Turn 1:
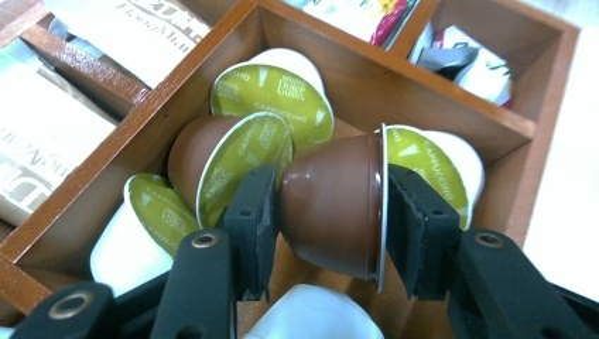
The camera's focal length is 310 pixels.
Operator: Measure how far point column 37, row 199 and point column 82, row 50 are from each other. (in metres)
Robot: 0.056 metres.
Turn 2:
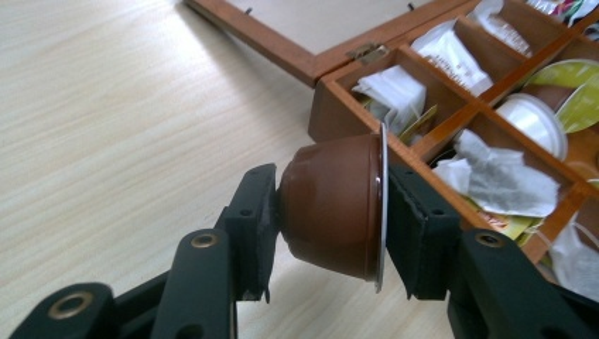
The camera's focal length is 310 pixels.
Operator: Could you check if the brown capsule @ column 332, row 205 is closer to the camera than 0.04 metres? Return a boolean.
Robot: False
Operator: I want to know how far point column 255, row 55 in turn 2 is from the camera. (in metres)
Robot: 0.247 metres.
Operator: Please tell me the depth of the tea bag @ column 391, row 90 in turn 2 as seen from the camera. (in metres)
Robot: 0.177 metres.
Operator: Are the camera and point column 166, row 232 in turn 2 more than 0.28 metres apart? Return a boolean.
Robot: False
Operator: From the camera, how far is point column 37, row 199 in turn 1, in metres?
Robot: 0.105 metres.
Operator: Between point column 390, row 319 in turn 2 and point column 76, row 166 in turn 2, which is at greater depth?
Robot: Point column 76, row 166 in turn 2.
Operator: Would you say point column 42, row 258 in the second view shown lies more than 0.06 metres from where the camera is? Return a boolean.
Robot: True
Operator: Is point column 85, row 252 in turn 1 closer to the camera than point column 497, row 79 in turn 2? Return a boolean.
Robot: True
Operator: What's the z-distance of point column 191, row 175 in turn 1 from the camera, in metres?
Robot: 0.104 metres.
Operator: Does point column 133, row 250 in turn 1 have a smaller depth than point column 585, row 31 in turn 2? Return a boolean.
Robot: True
